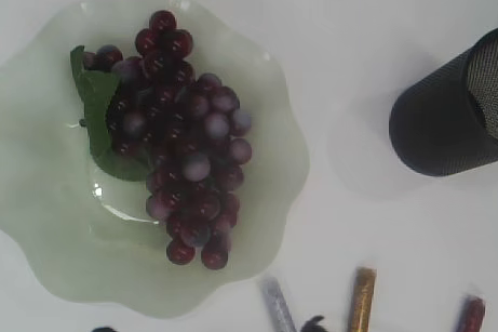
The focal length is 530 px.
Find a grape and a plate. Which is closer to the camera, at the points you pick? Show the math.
Grape: at (180, 253), depth ≈ 33.9 cm
Plate: at (84, 231), depth ≈ 38.9 cm
Compare the depths: 33.9 < 38.9
Closer to the camera: grape
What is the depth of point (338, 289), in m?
0.416
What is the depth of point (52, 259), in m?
0.348
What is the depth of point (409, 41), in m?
0.438
